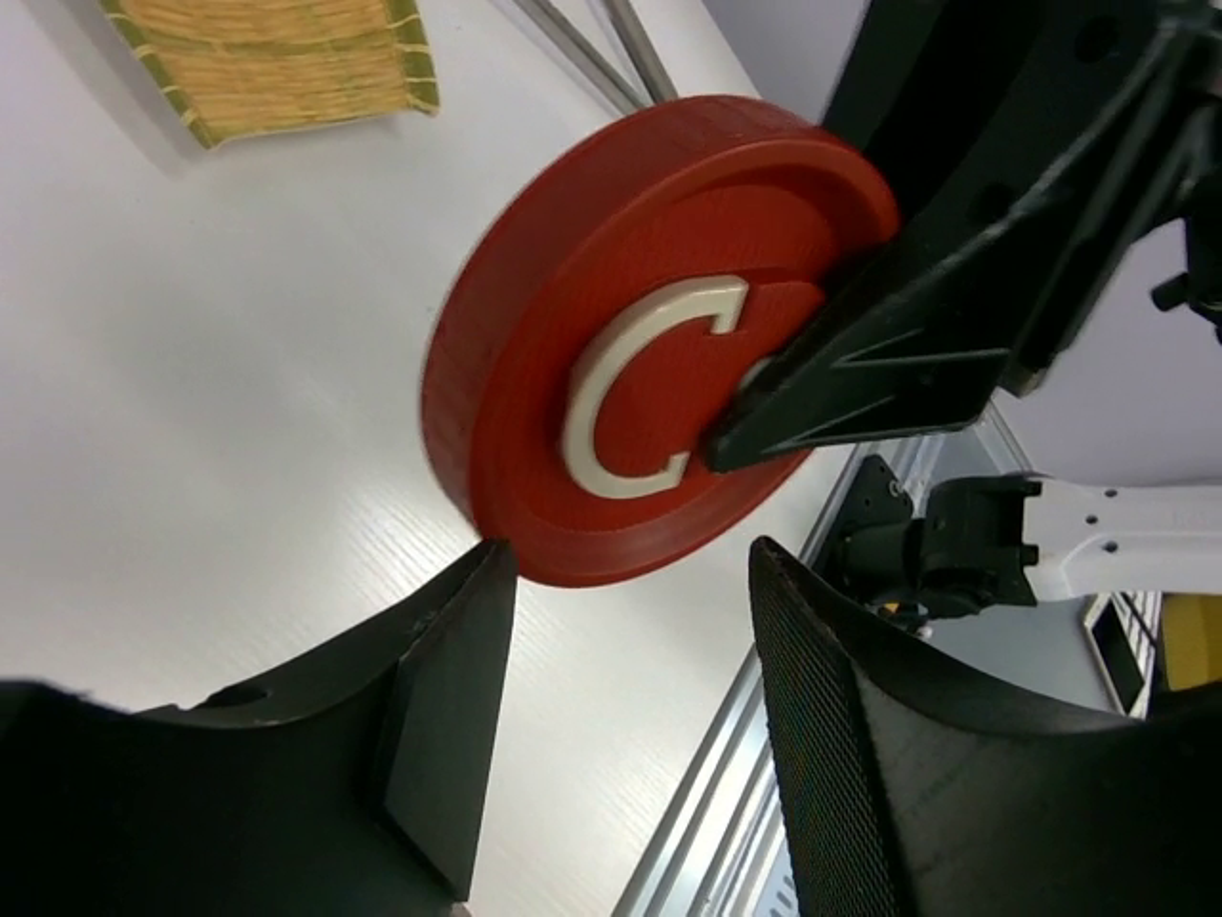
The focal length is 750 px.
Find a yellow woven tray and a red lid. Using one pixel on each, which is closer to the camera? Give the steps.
Yellow woven tray: pixel (243, 67), depth ≈ 34.1 cm
Red lid: pixel (707, 211), depth ≈ 13.7 cm
Comparison: 13.7 < 34.1
Answer: red lid
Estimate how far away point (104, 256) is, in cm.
31.2
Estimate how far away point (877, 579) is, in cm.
54.3
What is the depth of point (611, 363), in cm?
14.4
